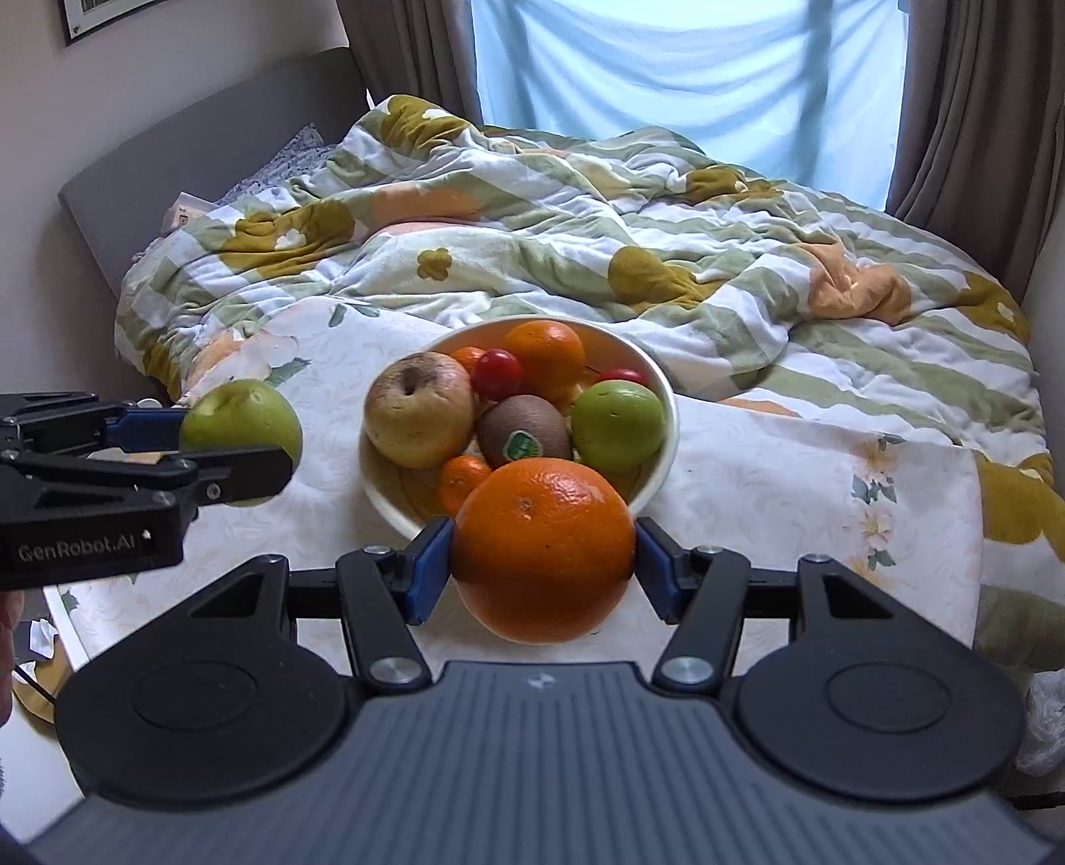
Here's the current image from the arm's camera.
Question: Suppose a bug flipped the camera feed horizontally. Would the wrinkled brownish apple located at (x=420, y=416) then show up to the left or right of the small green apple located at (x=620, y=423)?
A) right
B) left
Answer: A

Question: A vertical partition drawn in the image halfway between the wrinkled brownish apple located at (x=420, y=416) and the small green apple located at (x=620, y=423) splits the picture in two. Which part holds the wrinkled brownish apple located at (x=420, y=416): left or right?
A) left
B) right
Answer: A

